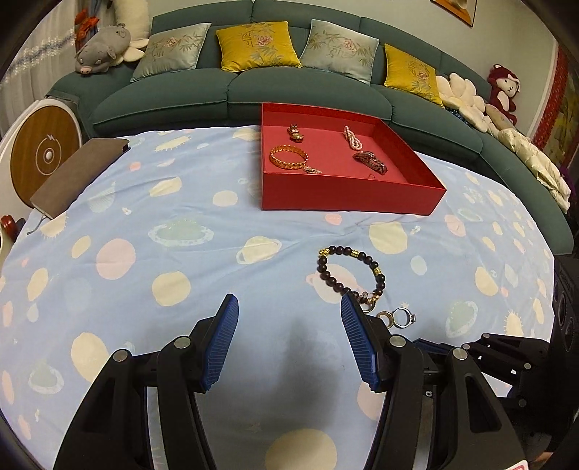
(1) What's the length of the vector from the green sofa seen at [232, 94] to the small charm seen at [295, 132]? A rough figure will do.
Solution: 582 mm.
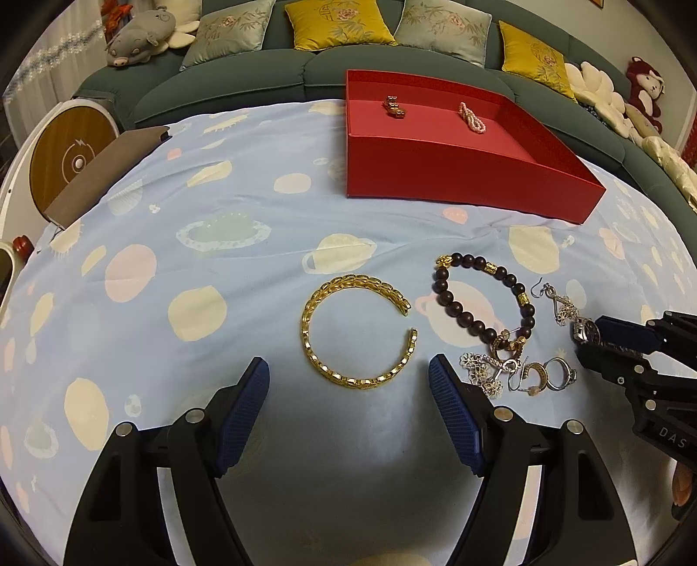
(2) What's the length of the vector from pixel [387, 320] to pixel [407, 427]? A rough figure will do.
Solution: 54 mm.
